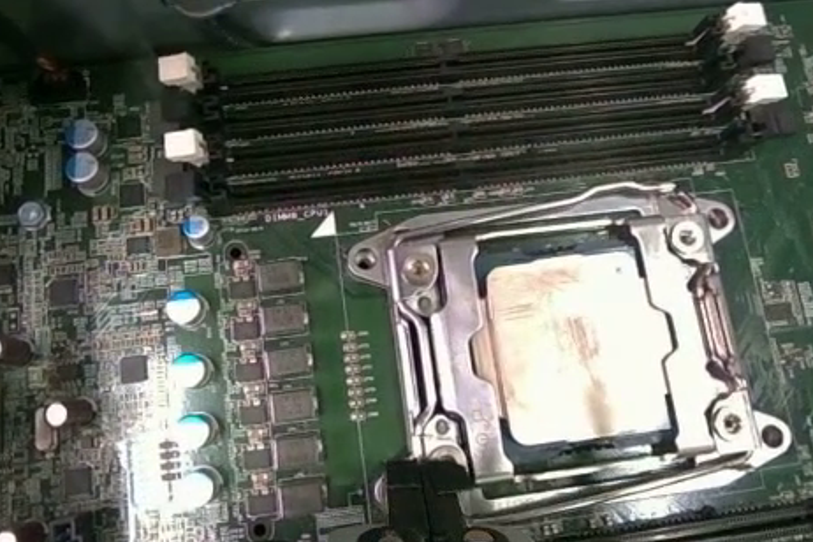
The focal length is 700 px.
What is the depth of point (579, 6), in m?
0.194
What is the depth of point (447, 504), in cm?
13.0
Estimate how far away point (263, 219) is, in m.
0.179
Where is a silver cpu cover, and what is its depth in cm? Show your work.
Location: (563, 324)
Opposite edges: (404, 377), (729, 325)
Span in the image = √((729 - 404)² + (377 - 325)²) = 329 px
Physical span ≈ 8.2 cm
Depth = focal length × physical span / span in the image = 700 × 8.2 / 329 = 17.4 cm
